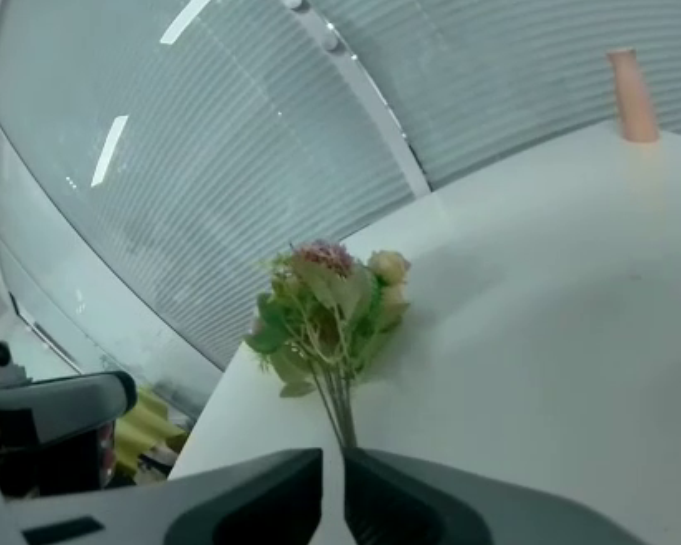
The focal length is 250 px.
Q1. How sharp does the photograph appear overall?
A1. The photograph appears somewhat soft and lacks fine detail.

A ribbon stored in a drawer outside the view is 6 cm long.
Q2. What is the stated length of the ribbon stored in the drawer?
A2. 6 cm

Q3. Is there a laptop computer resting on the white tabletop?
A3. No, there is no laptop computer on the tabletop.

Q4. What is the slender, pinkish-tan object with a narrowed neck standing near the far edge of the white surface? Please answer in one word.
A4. Vase

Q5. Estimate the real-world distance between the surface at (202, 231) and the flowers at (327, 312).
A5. roughly 64.7 cm

